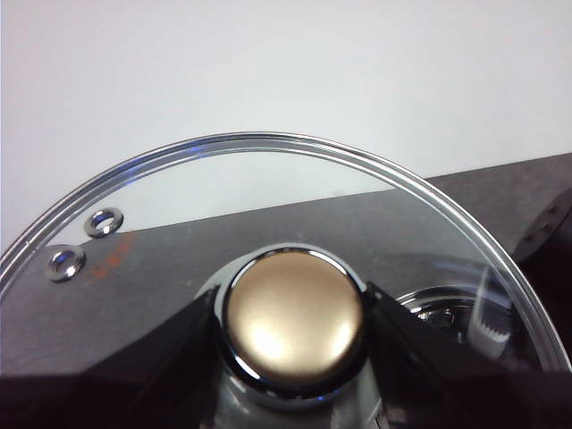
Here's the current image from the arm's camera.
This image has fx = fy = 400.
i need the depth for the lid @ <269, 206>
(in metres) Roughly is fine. Close to 0.88 metres.
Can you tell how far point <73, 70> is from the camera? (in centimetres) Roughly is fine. The camera is 69 centimetres from point <73, 70>.
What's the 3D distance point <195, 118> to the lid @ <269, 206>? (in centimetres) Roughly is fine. The distance is about 24 centimetres.
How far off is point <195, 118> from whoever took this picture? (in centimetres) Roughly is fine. It's 76 centimetres away.
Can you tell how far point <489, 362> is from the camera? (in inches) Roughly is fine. Roughly 3 inches.
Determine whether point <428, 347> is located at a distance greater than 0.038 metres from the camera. Yep.
